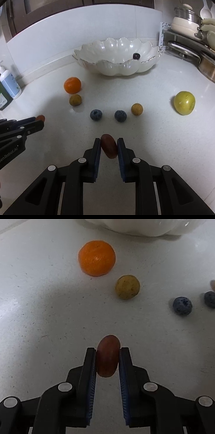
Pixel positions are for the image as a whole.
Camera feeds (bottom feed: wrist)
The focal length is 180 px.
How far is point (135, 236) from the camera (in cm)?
27.1
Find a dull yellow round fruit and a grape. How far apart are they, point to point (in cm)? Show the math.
Dull yellow round fruit: at (127, 287), depth ≈ 18.6 cm
Grape: at (107, 356), depth ≈ 11.3 cm
Gap in the image plane ≈ 5.6 cm
Depth gap = 18.6 - 11.3 = 7.3 cm
Total distance = √(gap in the image plane² + depth gap²) = √(5.6² + 7.3²) = 9.2 cm
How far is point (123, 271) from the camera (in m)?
0.23
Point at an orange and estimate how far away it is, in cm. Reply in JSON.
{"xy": [97, 258], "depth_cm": 19.7}
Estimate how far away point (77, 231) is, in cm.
27.7
